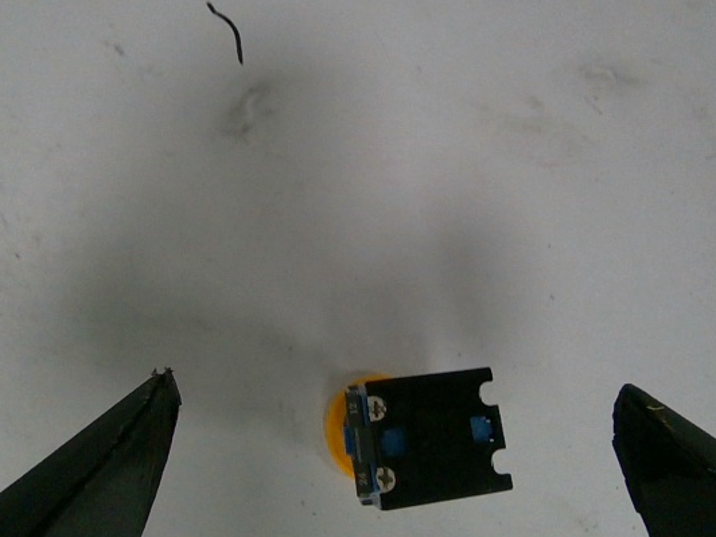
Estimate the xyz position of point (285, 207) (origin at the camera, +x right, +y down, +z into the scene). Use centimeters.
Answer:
(-2.9, -2.4, 21.4)

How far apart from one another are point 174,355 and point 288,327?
42 millimetres

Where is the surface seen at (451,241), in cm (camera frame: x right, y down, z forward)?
(3.8, -1.1, 22.3)

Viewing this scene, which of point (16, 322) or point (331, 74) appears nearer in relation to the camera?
point (16, 322)

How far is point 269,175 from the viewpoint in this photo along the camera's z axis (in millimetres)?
216

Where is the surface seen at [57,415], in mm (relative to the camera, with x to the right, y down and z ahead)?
(-102, 50, 178)

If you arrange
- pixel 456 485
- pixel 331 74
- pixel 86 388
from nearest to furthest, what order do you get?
pixel 456 485
pixel 86 388
pixel 331 74

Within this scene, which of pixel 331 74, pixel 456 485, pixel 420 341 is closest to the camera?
pixel 456 485

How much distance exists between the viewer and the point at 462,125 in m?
0.239

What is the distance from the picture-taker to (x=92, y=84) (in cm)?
21.4

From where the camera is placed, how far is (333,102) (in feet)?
0.758

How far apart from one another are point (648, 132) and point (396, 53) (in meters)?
0.126

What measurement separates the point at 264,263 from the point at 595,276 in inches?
5.49

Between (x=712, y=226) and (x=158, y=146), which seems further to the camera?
(x=712, y=226)

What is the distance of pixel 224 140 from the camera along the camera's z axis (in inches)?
8.55

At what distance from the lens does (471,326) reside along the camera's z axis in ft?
0.703

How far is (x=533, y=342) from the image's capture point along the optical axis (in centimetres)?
21.7

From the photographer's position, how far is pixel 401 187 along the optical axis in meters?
0.225

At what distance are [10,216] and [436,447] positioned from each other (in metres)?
0.173

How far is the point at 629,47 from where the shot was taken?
270 mm

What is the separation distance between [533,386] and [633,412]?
12.1 cm

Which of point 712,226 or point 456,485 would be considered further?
point 712,226
